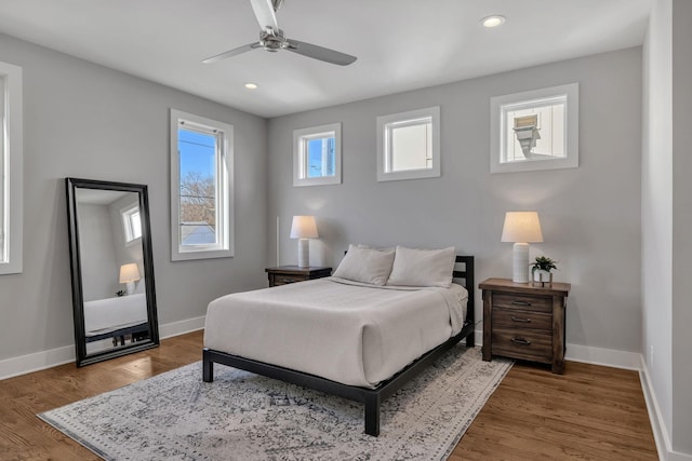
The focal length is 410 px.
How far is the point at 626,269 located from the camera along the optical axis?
351cm

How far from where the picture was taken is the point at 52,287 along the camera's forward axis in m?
3.56

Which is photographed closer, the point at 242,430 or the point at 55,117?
the point at 242,430

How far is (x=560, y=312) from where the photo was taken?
3.32m

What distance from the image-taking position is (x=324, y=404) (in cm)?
277

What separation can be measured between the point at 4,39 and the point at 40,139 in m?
0.81

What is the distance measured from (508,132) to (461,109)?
1.80ft

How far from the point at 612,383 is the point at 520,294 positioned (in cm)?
92

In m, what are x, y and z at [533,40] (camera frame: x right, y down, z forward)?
(1.56, -1.58, 3.37)

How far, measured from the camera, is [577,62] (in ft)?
12.2

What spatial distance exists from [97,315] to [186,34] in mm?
2642

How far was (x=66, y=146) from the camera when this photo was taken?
12.0 ft

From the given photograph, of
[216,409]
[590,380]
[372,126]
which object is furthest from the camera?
[372,126]

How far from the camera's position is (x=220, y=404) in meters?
2.78

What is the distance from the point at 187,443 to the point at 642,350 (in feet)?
11.5

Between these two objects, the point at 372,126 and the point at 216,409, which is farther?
the point at 372,126

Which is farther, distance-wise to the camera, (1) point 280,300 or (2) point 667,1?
(1) point 280,300

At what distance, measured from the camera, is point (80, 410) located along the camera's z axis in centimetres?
267

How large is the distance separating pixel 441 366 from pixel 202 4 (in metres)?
3.40

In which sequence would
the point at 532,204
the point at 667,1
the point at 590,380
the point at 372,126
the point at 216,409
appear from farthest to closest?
the point at 372,126, the point at 532,204, the point at 590,380, the point at 216,409, the point at 667,1

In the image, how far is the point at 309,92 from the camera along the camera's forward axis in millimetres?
4676

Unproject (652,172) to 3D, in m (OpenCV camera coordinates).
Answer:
(2.09, -0.40, 2.76)

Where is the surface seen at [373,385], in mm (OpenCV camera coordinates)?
(163, 921, 2402)
